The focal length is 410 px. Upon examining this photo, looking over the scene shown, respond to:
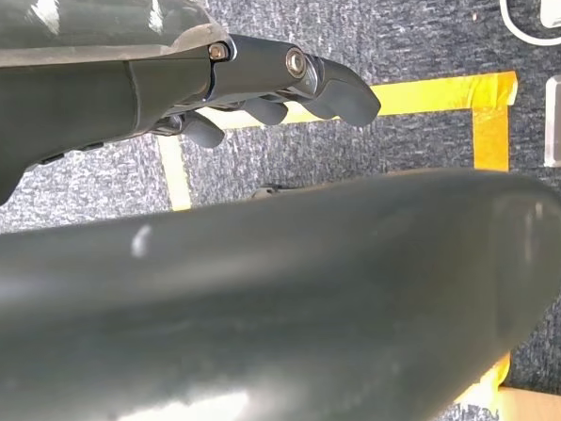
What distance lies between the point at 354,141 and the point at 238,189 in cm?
22.6

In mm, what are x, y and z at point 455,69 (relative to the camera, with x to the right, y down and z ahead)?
(237, -192, 565)

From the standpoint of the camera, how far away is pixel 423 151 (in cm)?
61.1

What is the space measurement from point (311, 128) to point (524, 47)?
303mm

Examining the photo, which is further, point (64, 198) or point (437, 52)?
point (64, 198)

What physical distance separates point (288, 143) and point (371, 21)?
0.713ft

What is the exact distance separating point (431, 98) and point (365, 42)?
0.403 ft

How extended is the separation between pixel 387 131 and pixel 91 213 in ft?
2.170

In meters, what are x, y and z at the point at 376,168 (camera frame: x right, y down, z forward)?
(0.149, -0.066, 0.643)

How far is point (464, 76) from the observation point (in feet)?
1.854

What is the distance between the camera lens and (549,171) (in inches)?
22.27

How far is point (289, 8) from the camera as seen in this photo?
61.3 centimetres

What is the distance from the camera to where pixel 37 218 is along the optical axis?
97.5 centimetres

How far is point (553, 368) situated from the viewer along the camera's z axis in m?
0.640

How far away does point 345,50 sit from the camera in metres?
0.604

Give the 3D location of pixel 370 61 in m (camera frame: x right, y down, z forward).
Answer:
(0.130, -0.215, 0.598)

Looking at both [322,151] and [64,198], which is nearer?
[322,151]

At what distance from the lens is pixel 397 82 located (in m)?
0.595

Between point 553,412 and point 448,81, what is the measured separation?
518mm

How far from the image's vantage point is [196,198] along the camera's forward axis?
0.781 metres

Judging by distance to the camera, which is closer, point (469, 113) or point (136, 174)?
point (469, 113)
